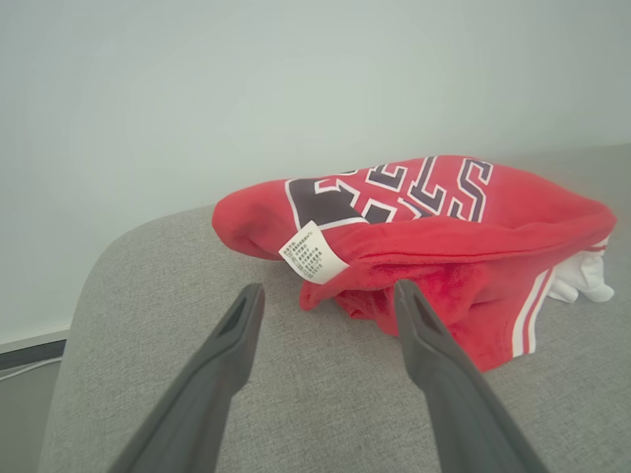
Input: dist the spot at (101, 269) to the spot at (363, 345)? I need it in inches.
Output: About 10.5 inches, straight-line.
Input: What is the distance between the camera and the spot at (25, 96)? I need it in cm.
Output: About 38.7 centimetres.
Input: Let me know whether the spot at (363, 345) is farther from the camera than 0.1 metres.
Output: yes
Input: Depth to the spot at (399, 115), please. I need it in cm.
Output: Approximately 55.5 centimetres.
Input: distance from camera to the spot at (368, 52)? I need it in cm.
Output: 47.7 centimetres, roughly.
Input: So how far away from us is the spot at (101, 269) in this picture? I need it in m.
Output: Looks like 0.310 metres.
